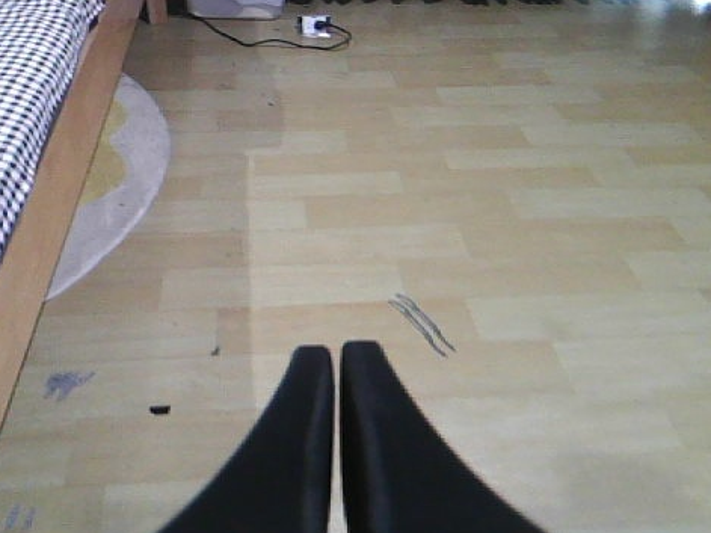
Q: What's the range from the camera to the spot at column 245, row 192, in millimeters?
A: Estimated at 1580 millimeters.
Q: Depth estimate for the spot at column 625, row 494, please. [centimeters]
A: 120.1 centimeters, roughly.
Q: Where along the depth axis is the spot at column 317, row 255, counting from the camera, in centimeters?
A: It's 160.0 centimeters away.
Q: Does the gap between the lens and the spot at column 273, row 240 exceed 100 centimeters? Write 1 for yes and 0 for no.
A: 1
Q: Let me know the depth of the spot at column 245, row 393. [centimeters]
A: Its depth is about 129.5 centimeters.
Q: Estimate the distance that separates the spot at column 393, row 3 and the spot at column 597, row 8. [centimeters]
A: My estimate is 79.6 centimeters.
